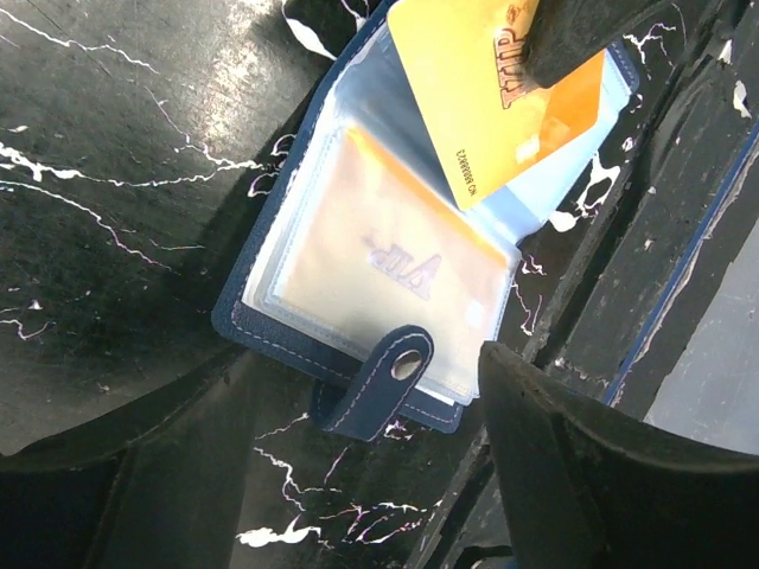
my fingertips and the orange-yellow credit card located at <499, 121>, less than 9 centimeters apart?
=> yes
